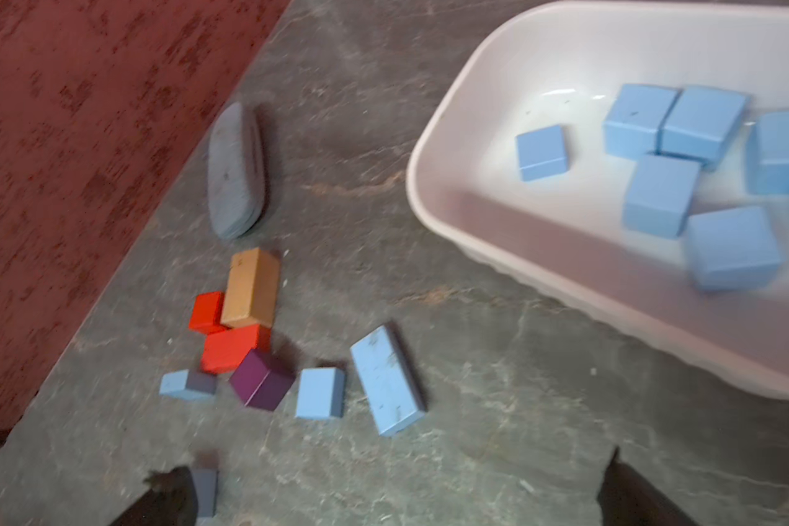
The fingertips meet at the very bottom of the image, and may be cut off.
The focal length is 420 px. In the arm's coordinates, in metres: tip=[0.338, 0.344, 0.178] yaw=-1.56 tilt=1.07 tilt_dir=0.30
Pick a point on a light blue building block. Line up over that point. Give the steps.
Light blue building block: at (662, 185)
Spot straight below the gripper: (535, 512)
Offset right in the image ≈ 0.097 m
Offset up in the image ≈ 0.141 m
Image right, in the arm's axes = (cos(yaw), sin(yaw)) = (cos(-1.56), sin(-1.56)) = (0.011, -1.000)
Image up, in the arm's axes = (-sin(yaw), cos(yaw)) = (1.000, 0.011)
Move = offset right * image right + offset up * image up = 0.097 * (0.011, -1.000) + 0.141 * (1.000, 0.011) = (0.142, -0.095) m
Goal = tip + move = (0.338, 0.344) + (0.142, -0.095) = (0.480, 0.249) m
Distance to move = sqrt(0.142^2 + (-0.095)^2) = 0.171 m
Lined up before the move (within 0.02 m)? 0.171 >= 0.02, so no
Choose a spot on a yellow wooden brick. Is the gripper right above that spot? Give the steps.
Yellow wooden brick: at (249, 302)
Spot straight below the gripper: (535, 512)
Offset right in the image ≈ -0.194 m
Offset up in the image ≈ 0.136 m
Image right, in the arm's axes = (cos(yaw), sin(yaw)) = (cos(-1.56), sin(-1.56)) = (0.011, -1.000)
Image up, in the arm's axes = (-sin(yaw), cos(yaw)) = (1.000, 0.011)
Move = offset right * image right + offset up * image up = -0.194 * (0.011, -1.000) + 0.136 * (1.000, 0.011) = (0.134, 0.195) m
Goal = tip + move = (0.338, 0.344) + (0.134, 0.195) = (0.472, 0.539) m
Distance to move = sqrt(0.134^2 + 0.195^2) = 0.237 m
Lined up (within 0.02 m)? 0.237 >= 0.02, so no
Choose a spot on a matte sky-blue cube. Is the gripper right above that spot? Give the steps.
Matte sky-blue cube: at (642, 105)
Spot straight below the gripper: (535, 512)
Offset right in the image ≈ 0.101 m
Offset up in the image ≈ 0.195 m
Image right, in the arm's axes = (cos(yaw), sin(yaw)) = (cos(-1.56), sin(-1.56)) = (0.011, -1.000)
Image up, in the arm's axes = (-sin(yaw), cos(yaw)) = (1.000, 0.011)
Move = offset right * image right + offset up * image up = 0.101 * (0.011, -1.000) + 0.195 * (1.000, 0.011) = (0.196, -0.099) m
Goal = tip + move = (0.338, 0.344) + (0.196, -0.099) = (0.534, 0.245) m
Distance to move = sqrt(0.196^2 + (-0.099)^2) = 0.220 m
Lined up (within 0.02 m)? 0.220 >= 0.02, so no
